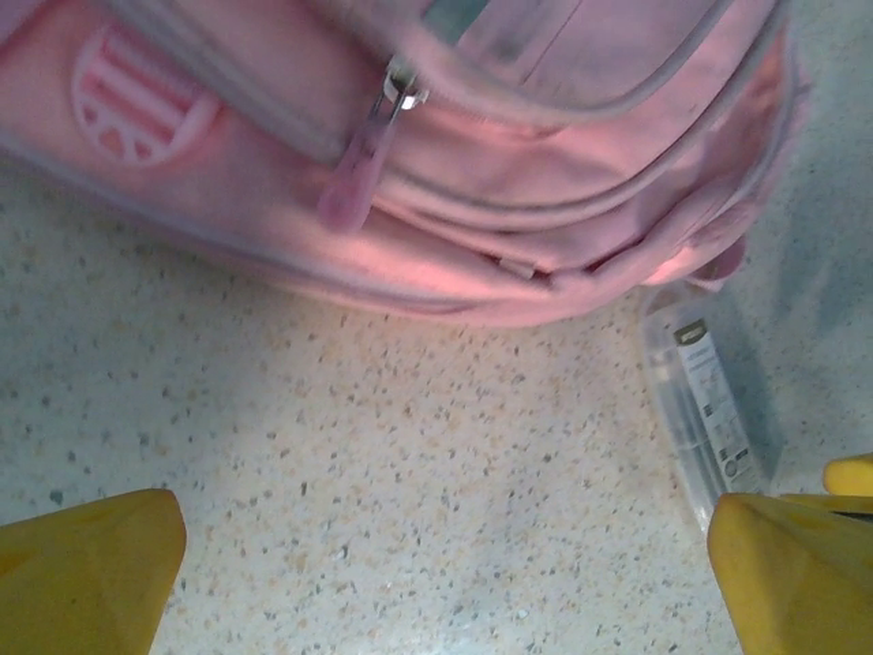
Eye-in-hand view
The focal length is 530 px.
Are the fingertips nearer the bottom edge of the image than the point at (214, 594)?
no
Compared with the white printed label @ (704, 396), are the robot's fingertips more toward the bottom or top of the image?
bottom
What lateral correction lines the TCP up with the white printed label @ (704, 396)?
12.3 cm right
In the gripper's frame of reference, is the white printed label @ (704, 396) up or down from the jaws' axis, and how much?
7.0 cm down
